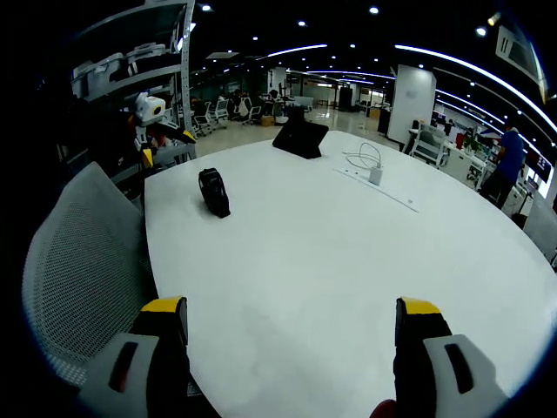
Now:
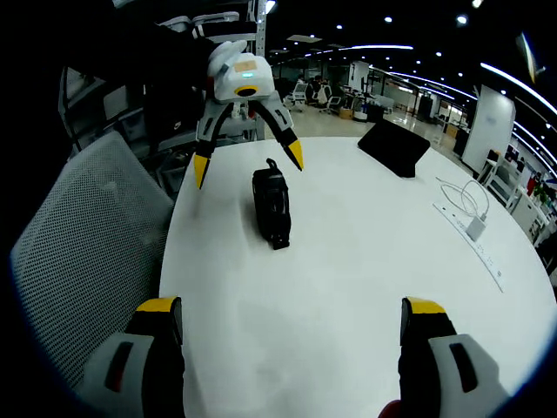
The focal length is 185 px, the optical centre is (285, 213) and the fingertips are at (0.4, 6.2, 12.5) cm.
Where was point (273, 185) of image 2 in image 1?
[213, 176]
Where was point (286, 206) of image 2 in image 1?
[223, 189]
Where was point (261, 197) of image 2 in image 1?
[206, 185]
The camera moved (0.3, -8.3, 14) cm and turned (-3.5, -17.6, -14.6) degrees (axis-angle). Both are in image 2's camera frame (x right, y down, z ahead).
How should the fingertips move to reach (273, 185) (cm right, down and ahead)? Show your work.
Same point in image 1: (213, 176)
Lens distortion: too large to triangulate
Depth ≈ 23.8 cm
Right of the camera = (x - centre x) × depth / focal length = (273 - 285) × 23.8 / 185 = -1.5 cm
Down from the camera = (y - centre y) × depth / focal length = (185 - 213) × 23.8 / 185 = -3.6 cm
Offset = (right, down, depth) - fingertips = (-1.5, -3.6, 23.8) - (0.4, 6.2, 12.5) = (-1.9, -9.8, 11.3) cm
Between the fingers? no
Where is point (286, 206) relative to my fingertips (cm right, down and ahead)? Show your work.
Same point in image 1: (223, 189)
Lens distortion: too large to triangulate
Depth ≈ 24.6 cm
Right of the camera = (x - centre x) × depth / focal length = (286 - 285) × 24.6 / 185 = 0.1 cm
Down from the camera = (y - centre y) × depth / focal length = (206 - 213) × 24.6 / 185 = -0.9 cm
Offset = (right, down, depth) - fingertips = (0.1, -0.9, 24.6) - (0.4, 6.2, 12.5) = (-0.3, -7.1, 12.1) cm
Between the fingers? no
